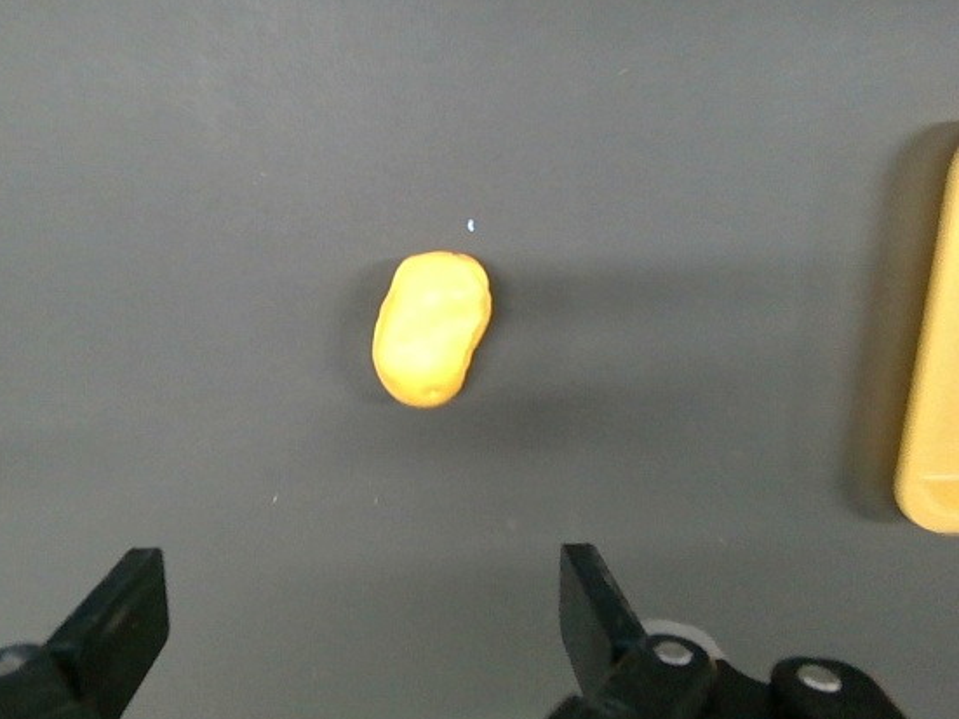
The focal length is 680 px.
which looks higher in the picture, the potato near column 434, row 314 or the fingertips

the potato near column 434, row 314

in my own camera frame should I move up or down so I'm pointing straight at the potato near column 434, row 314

up

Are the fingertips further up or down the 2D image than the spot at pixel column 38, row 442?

down

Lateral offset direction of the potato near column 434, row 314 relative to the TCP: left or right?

right

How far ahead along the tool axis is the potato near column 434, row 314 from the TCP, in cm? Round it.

21cm

